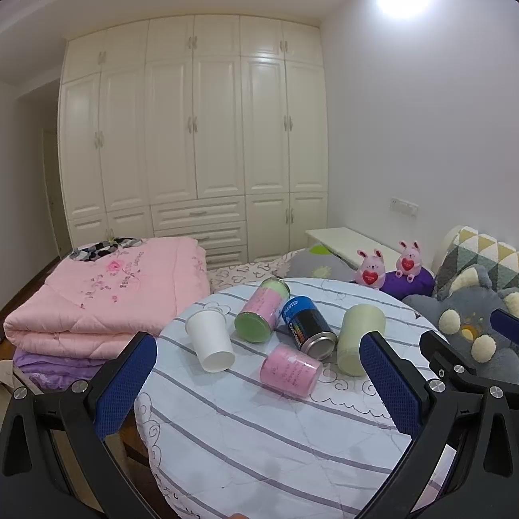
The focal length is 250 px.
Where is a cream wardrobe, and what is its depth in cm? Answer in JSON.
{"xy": [192, 125], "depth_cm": 166.6}
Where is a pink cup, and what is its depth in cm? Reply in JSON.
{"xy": [287, 370], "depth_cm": 29.5}
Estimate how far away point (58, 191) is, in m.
2.487
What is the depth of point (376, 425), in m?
0.237
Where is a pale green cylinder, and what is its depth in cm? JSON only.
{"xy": [362, 319], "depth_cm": 35.3}
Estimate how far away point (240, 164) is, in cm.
188.4
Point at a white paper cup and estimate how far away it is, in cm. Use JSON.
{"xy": [205, 327], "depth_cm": 36.4}
